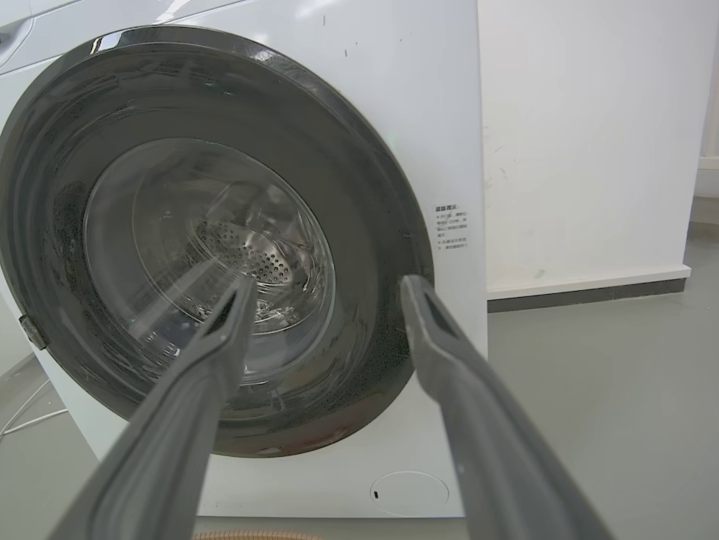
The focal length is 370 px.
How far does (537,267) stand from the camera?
3.138 ft

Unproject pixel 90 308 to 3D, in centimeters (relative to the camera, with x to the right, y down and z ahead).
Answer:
(-33.5, 4.8, 42.8)

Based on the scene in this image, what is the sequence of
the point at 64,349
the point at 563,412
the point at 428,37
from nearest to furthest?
the point at 428,37, the point at 64,349, the point at 563,412

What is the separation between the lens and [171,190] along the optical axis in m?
0.408

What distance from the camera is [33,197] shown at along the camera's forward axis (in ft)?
1.166

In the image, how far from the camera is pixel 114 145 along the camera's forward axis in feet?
1.147

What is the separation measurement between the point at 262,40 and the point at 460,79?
168 millimetres

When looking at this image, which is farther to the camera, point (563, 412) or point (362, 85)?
point (563, 412)

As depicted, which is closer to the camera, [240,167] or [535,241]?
[240,167]

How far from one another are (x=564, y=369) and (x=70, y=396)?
2.988 ft

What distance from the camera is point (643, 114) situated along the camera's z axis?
2.594 ft

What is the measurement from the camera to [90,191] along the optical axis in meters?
0.375

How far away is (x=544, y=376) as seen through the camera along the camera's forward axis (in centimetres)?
81.1

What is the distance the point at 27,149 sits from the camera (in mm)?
332

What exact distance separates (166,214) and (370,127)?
0.283 m

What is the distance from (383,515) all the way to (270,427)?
26.3 centimetres

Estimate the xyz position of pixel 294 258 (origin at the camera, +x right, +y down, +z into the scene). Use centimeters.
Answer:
(-7.7, -1.4, 43.2)

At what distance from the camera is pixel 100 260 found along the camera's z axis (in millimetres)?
419

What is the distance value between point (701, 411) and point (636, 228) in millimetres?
401

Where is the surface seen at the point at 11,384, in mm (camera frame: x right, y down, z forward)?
(-1244, 412, 1178)

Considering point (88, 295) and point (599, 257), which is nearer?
point (88, 295)

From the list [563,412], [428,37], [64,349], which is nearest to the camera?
[428,37]

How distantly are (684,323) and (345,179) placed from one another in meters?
0.966
